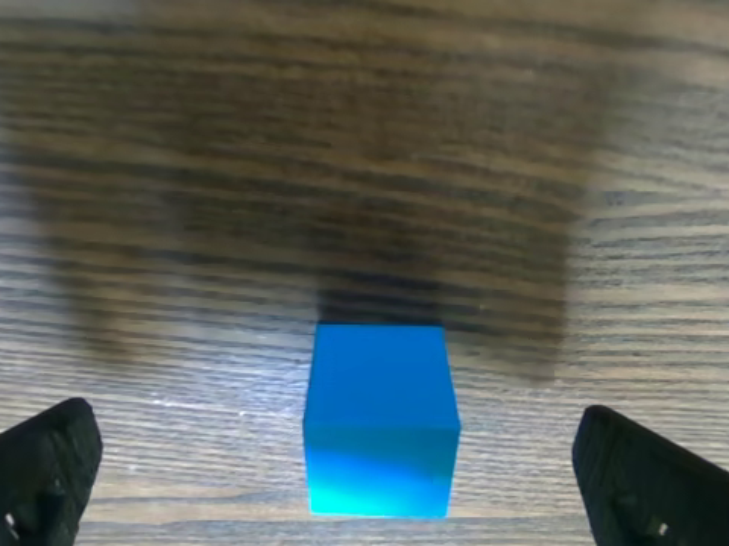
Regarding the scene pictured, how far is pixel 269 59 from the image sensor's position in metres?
0.076

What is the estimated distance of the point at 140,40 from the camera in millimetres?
74

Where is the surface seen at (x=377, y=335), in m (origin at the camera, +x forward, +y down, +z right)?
(0.099, 0.013, 0.002)

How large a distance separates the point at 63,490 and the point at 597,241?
10.5 centimetres

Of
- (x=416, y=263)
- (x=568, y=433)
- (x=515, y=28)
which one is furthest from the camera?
(x=568, y=433)

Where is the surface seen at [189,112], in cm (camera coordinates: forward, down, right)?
(8.0, -2.6, -2.9)

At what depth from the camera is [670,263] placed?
0.095m

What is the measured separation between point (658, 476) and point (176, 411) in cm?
9.8

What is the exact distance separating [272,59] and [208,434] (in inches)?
3.51

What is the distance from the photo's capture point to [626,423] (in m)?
0.091

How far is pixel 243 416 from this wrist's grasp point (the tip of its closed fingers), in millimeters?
29

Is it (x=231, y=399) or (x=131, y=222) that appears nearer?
(x=131, y=222)

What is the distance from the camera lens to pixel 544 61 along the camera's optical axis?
7.7cm

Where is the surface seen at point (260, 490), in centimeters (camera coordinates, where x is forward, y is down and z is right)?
(13.2, 5.9, -2.8)

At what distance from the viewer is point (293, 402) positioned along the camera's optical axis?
0.115 metres

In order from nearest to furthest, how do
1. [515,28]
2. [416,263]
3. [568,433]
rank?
[515,28], [416,263], [568,433]

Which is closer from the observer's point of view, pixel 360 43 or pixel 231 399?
pixel 360 43

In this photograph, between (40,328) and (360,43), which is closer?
(360,43)

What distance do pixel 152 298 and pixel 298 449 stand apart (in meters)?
0.054

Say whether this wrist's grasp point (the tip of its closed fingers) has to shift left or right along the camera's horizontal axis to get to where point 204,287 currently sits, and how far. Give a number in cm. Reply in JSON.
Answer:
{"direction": "left", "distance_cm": 2.6}

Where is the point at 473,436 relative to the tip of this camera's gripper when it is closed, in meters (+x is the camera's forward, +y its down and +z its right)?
(0.022, 0.008, 0.032)

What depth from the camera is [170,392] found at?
113mm

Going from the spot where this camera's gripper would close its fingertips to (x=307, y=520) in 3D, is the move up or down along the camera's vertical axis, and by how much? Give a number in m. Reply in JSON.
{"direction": "down", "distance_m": 0.039}

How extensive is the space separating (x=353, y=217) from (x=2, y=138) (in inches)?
2.45

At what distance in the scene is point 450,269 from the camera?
3.76 inches

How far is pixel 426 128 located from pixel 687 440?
9.9cm

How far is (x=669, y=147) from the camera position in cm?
8.5
